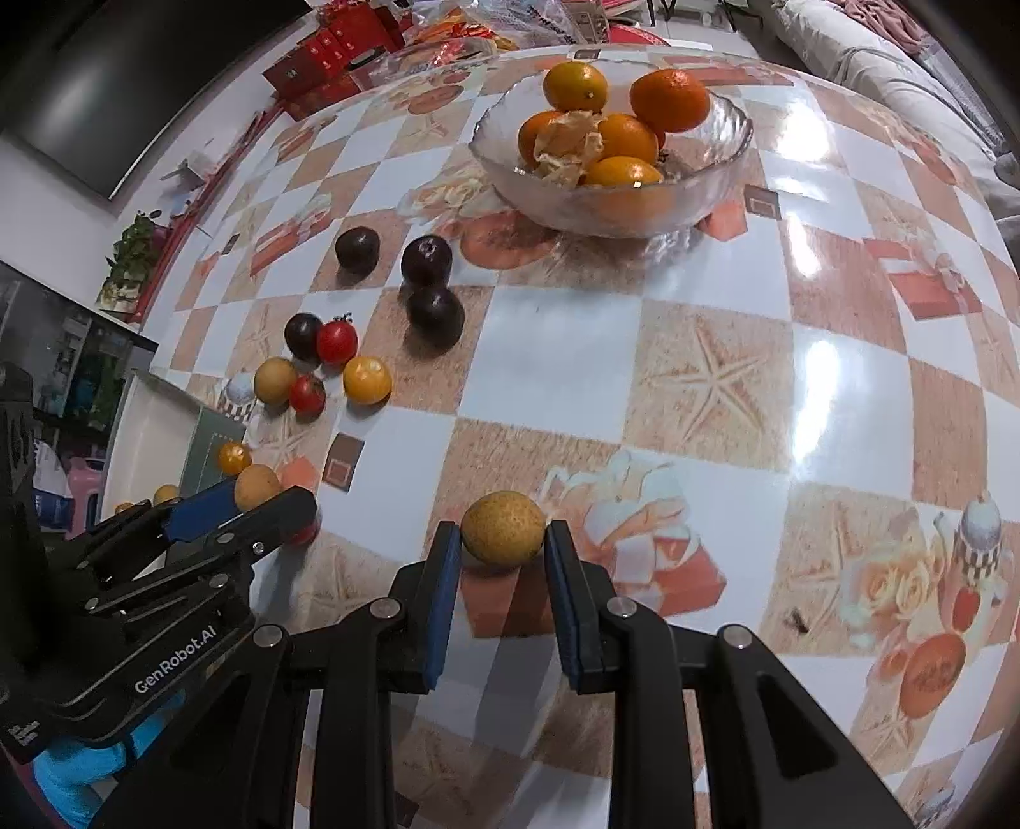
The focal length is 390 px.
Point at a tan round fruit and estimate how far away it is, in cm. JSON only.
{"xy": [504, 525], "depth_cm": 11.3}
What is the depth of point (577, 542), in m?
0.133
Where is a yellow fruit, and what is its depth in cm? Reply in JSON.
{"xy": [625, 136], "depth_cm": 12.7}
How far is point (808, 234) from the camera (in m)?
0.128
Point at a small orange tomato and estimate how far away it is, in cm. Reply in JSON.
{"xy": [235, 456], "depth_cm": 18.7}
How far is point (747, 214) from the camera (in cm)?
14.1
